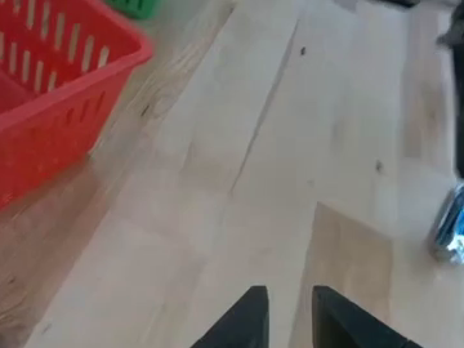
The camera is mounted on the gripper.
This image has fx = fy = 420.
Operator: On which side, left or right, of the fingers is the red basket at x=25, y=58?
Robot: left
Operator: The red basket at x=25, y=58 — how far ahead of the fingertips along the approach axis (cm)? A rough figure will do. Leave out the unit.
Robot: 9
